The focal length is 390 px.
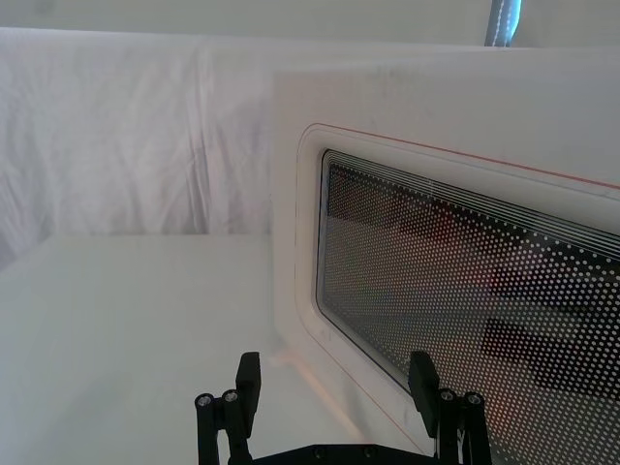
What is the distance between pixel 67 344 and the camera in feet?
1.20

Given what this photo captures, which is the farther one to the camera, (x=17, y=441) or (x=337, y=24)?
(x=337, y=24)

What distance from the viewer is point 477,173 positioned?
0.548 ft

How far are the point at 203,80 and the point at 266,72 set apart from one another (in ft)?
0.33

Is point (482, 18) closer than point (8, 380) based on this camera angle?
No

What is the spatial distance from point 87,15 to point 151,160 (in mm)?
372

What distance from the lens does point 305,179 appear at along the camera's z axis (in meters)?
0.28

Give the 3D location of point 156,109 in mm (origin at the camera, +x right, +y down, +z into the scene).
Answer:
(-252, -199, 616)

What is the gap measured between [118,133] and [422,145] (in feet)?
1.92

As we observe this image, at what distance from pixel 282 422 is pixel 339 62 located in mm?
531

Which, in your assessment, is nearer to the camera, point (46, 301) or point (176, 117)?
point (46, 301)

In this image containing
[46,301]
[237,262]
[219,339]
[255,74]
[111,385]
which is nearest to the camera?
[111,385]

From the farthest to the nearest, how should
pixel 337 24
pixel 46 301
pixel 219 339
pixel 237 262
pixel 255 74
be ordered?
1. pixel 337 24
2. pixel 255 74
3. pixel 237 262
4. pixel 46 301
5. pixel 219 339

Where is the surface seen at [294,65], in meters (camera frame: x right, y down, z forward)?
(-0.028, -0.269, 0.612)

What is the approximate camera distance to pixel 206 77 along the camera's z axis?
1.989 ft

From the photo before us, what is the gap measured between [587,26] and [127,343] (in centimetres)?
111.7

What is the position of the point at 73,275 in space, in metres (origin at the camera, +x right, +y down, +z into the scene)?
(-0.305, 0.054, 0.484)

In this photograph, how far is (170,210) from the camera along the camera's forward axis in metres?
0.68

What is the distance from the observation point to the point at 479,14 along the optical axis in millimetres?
841

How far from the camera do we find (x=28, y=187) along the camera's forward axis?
63.6cm

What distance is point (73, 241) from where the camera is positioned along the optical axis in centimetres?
58.3

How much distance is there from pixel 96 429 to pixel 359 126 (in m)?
0.28

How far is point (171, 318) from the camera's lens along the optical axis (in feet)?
1.35
